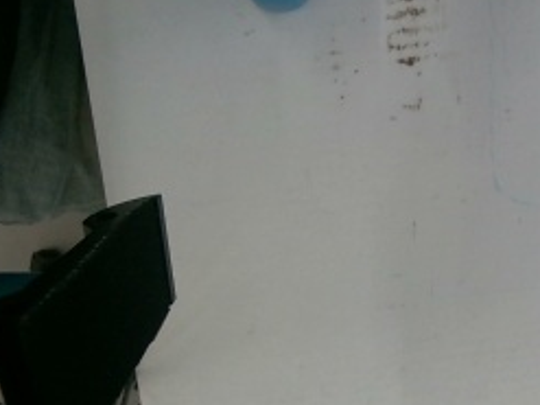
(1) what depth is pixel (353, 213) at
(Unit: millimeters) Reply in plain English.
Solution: Pixel (353, 213) is at a depth of 370 mm.
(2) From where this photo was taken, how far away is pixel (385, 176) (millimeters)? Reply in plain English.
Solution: The camera sees pixel (385, 176) at a depth of 360 mm.
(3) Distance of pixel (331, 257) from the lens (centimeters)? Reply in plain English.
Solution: From where the picture was taken, pixel (331, 257) is about 38.1 cm away.
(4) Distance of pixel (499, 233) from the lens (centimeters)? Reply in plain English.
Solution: From the viewpoint of this photo, pixel (499, 233) is 36.1 cm away.
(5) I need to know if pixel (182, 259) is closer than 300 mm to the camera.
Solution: no
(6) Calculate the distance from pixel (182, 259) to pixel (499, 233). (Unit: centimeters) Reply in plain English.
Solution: Pixel (182, 259) and pixel (499, 233) are 25.5 cm apart.
